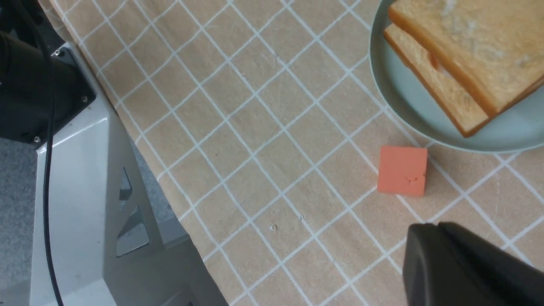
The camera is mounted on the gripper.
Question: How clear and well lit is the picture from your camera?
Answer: The scene is evenly lit and fairly clear, though the dark parts at the edges show little detail.

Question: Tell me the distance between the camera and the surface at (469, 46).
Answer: roughly 288 mm

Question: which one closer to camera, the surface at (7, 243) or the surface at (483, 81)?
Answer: the surface at (483, 81)

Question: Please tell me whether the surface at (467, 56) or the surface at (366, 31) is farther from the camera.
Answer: the surface at (366, 31)

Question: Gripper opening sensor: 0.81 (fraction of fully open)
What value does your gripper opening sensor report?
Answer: 0.81 of fully open

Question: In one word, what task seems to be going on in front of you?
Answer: Stacking

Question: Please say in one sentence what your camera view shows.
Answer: A round plate with bread-like slices sits on a beige checked surface beside a small reddish-orange square block, with dark and grey equipment at the left and a dark gripper part at the lower right.

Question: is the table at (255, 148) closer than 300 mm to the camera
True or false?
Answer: false

